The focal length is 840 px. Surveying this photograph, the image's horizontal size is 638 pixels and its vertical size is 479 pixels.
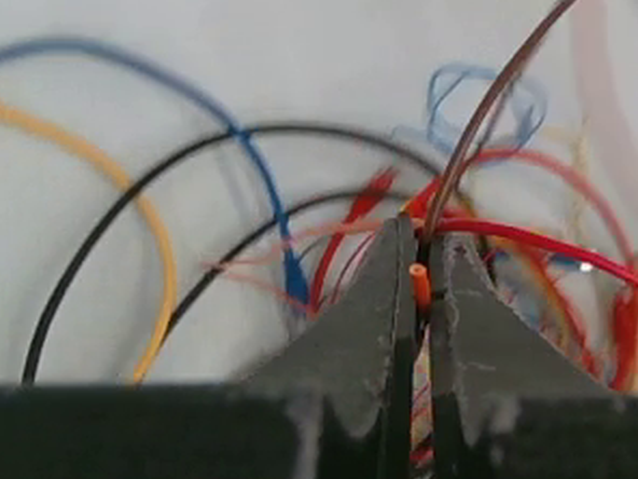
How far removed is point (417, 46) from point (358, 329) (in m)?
0.516

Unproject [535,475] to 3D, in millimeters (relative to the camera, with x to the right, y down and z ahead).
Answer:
(9, 9, 34)

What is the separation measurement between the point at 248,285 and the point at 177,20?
178mm

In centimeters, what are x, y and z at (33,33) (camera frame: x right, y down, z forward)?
(-17.1, -12.5, 52.3)

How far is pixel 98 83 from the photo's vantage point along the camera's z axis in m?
0.525

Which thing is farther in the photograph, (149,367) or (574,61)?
(574,61)

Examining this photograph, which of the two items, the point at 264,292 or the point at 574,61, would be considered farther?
the point at 574,61

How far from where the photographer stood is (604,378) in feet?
1.820

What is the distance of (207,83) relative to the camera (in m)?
0.542

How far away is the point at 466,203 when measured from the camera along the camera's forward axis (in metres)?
0.562

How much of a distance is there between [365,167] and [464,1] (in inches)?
6.28

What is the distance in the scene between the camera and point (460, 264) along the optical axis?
4.63 inches

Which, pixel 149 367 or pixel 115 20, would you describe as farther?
pixel 115 20

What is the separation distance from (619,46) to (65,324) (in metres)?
0.445

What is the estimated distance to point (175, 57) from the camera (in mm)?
541

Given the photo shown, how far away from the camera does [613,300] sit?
1.872 feet

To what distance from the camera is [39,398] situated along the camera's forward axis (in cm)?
3.7
